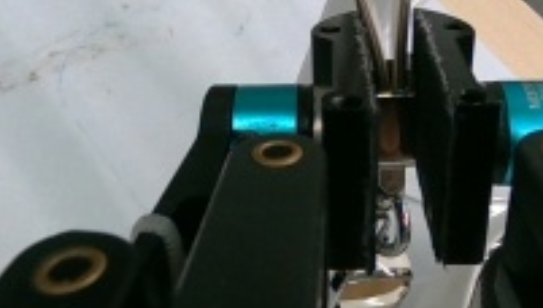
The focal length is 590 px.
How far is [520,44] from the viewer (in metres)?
0.353

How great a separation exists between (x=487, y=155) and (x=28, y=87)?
9.02 inches

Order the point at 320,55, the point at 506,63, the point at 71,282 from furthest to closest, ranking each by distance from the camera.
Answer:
the point at 506,63 → the point at 320,55 → the point at 71,282

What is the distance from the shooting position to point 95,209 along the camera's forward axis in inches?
9.85

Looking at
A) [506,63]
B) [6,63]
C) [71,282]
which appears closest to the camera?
[71,282]

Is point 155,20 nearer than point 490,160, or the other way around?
point 490,160

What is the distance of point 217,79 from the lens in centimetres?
28.6

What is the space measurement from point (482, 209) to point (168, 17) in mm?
235

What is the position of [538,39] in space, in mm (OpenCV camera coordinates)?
(174, -74, 359)

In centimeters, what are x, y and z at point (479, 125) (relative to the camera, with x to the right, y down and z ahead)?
(3.2, -0.4, 8.7)

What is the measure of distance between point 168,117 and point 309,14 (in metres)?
0.097

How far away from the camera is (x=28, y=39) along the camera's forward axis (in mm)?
279

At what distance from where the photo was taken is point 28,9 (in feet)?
0.938

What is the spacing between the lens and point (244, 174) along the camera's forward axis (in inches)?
2.90

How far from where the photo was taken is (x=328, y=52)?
0.378ft

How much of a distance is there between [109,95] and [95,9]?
0.165 feet

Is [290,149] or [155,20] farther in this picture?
[155,20]

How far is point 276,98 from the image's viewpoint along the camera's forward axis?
0.317ft

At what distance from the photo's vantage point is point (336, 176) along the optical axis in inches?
3.64

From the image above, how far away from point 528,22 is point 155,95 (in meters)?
0.245

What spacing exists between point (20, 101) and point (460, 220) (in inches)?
8.77

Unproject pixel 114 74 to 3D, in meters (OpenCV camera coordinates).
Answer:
(-0.071, -0.037, 0.278)
